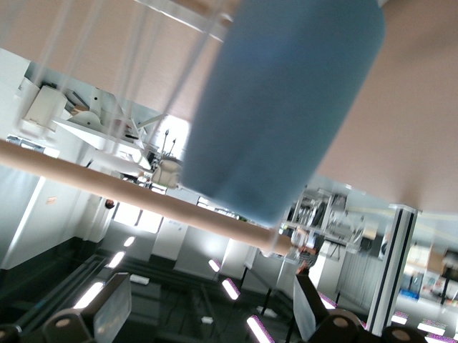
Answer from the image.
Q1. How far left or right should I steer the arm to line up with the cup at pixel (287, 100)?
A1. right: 0.034 m

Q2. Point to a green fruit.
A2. I can't answer that: there isn't a green fruit in the photo.

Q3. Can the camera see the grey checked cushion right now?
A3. nope

